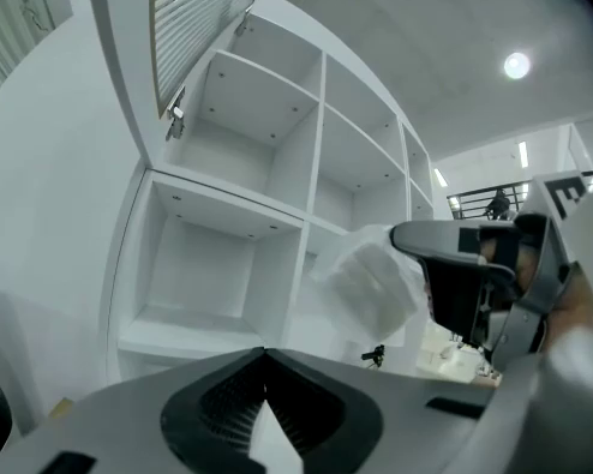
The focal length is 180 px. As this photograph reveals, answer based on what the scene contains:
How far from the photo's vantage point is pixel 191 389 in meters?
0.048

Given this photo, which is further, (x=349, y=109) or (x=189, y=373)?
(x=349, y=109)

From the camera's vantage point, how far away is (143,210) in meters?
0.196

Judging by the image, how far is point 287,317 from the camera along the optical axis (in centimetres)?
29.6

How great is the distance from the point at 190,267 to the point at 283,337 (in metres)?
0.302

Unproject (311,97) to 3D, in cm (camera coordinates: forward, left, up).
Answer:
(39.8, -4.7, 34.1)

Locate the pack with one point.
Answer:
(371, 288)

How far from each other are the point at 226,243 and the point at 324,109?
43.9 centimetres

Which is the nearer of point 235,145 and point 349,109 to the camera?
point 235,145

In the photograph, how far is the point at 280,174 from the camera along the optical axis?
0.498 m

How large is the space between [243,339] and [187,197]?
0.923 feet

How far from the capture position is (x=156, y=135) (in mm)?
179

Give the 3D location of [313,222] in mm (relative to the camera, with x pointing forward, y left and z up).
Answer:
(342, -33, 27)

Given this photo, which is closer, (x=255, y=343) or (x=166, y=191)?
(x=166, y=191)

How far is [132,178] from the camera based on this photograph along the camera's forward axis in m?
0.183

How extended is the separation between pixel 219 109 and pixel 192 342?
586mm

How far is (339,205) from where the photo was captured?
74.0 centimetres

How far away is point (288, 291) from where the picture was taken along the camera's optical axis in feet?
1.016
